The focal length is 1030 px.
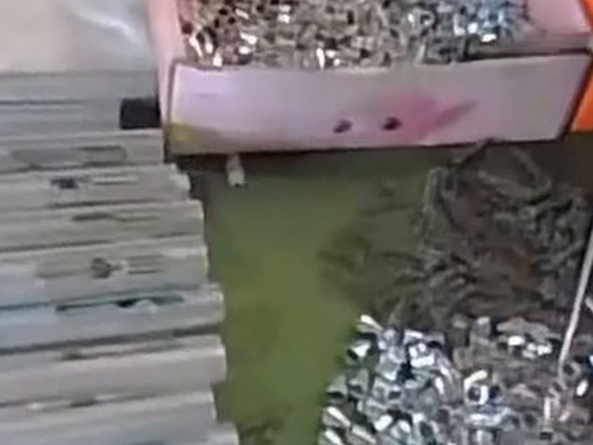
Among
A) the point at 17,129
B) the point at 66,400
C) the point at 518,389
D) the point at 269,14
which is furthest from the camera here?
the point at 269,14

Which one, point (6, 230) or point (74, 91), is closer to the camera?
point (6, 230)

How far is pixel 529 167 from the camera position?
1.430 feet

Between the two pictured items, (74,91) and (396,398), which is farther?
(74,91)

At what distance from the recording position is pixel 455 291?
395mm

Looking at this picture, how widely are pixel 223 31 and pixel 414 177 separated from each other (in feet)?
0.350

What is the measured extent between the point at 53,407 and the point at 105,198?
0.088 metres

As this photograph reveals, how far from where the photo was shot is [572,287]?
397 mm

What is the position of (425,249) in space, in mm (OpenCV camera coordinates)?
(51, 11, 409)

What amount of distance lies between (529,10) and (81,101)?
0.203 m

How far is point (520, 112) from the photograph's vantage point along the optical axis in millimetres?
435

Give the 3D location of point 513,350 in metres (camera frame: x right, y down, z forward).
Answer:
(0.080, 0.047, 0.382)

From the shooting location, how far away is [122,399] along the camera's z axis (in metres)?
0.339

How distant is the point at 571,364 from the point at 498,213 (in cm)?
7.4

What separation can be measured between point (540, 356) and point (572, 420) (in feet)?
0.088

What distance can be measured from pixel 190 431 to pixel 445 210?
0.476 feet

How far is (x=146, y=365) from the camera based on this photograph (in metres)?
0.344

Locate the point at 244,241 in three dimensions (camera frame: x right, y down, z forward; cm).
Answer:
(-2.1, 0.8, 41.2)

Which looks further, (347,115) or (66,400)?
(347,115)

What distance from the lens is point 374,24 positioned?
1.528 ft

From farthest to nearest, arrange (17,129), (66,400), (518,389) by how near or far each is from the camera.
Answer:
(17,129), (518,389), (66,400)

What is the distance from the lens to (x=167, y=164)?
1.309 feet

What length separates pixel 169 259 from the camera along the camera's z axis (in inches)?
13.99
